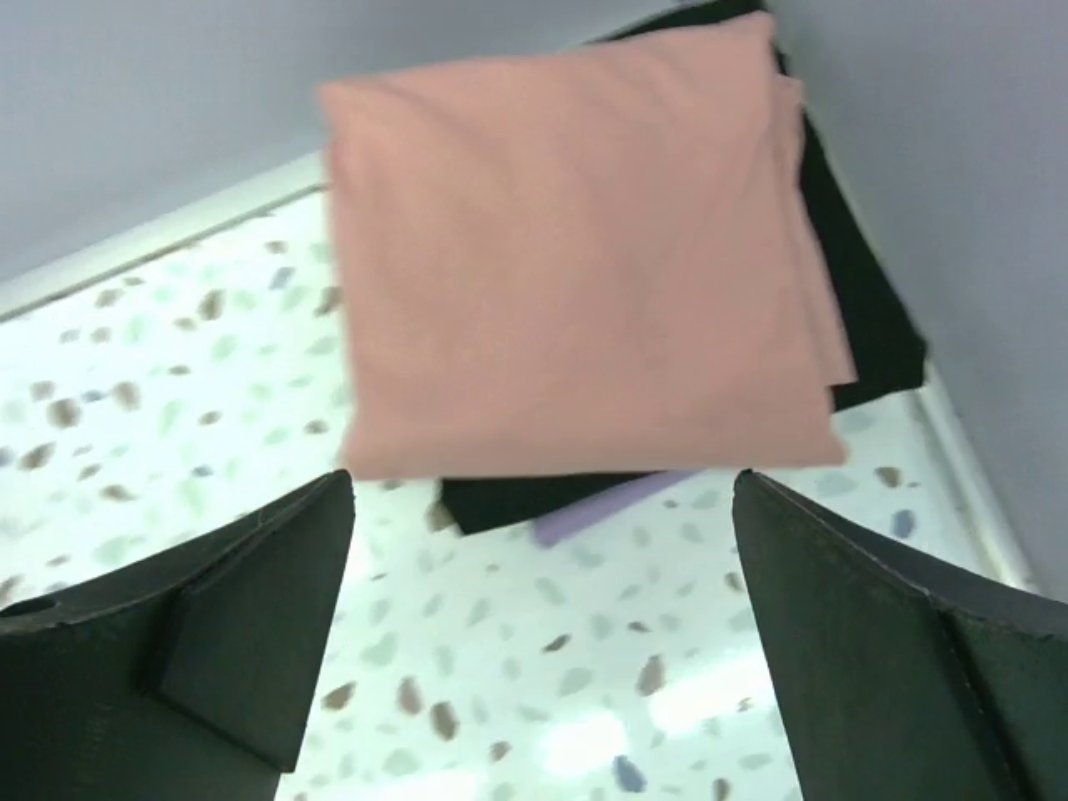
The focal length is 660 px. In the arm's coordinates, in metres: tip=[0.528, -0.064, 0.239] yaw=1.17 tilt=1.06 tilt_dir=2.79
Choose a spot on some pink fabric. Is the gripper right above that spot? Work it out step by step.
Pink fabric: at (584, 279)
Spot straight below the gripper: (577, 511)
Error right in the picture ≈ 0.006 m
Error up in the picture ≈ 0.104 m
Picture right, in the arm's axes = (cos(yaw), sin(yaw)) = (cos(1.17), sin(1.17)) = (0.390, 0.921)
Picture up, in the arm's axes = (-sin(yaw), cos(yaw)) = (-0.921, 0.390)
Move = error right · picture right + error up · picture up = 0.006 · (0.390, 0.921) + 0.104 · (-0.921, 0.390) = (-0.093, 0.046) m
New position = tip + move = (0.528, -0.064) + (-0.093, 0.046) = (0.435, -0.018) m
Length of the move = √((-0.093)² + 0.046²) = 0.104 m
Lined up (within 0.02 m)? 0.104 ≥ 0.02, so no
